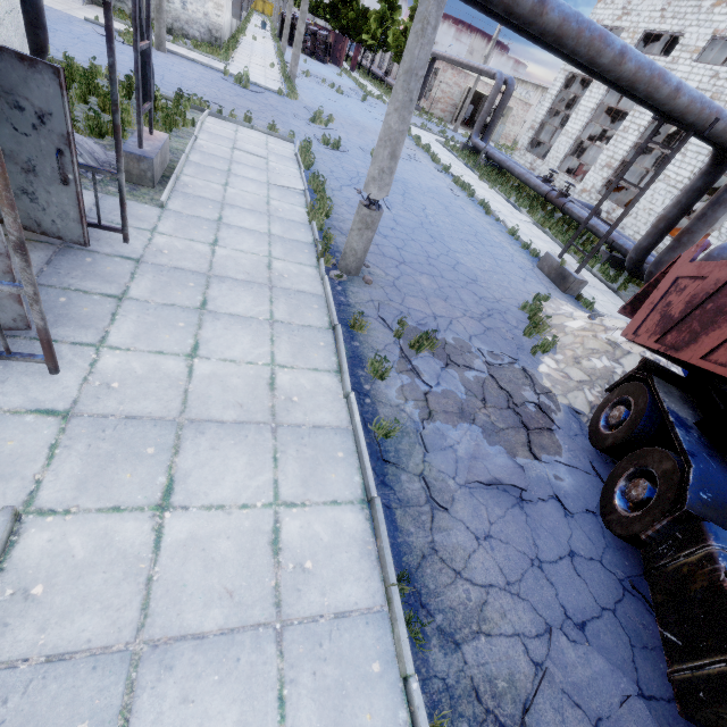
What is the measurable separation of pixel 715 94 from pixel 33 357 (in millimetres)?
27312

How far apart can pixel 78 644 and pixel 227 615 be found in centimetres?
97

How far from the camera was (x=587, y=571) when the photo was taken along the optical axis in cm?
437

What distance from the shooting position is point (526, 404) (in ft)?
21.2

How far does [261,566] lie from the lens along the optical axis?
3.23 m

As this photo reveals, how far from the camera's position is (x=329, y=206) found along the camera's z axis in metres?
10.2

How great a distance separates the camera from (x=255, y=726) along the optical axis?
98.9 inches

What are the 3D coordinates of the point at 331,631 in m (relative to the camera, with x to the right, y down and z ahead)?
(-0.27, 2.25, 3.06)

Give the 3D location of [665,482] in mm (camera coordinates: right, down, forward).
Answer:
(3604, 1419, 4344)

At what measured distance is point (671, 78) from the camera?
26.2 feet

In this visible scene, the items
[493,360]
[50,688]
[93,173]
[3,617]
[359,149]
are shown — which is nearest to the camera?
[50,688]

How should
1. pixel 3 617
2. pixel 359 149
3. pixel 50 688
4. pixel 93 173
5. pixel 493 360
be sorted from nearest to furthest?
pixel 50 688, pixel 3 617, pixel 93 173, pixel 493 360, pixel 359 149

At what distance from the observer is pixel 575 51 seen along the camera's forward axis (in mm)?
7340

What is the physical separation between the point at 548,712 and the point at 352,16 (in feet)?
254

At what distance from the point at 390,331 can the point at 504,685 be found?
16.2 ft

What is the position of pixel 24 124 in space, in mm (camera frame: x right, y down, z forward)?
(-4008, -2827, 4297)

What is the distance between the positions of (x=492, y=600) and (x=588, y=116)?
3009cm

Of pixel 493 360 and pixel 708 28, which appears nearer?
pixel 493 360

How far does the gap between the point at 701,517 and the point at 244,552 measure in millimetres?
4689

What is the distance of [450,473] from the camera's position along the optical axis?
4.74 metres

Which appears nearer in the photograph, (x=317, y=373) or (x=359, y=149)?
(x=317, y=373)

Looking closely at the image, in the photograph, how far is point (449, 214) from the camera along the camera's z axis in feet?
45.9

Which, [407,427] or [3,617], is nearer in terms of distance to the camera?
[3,617]
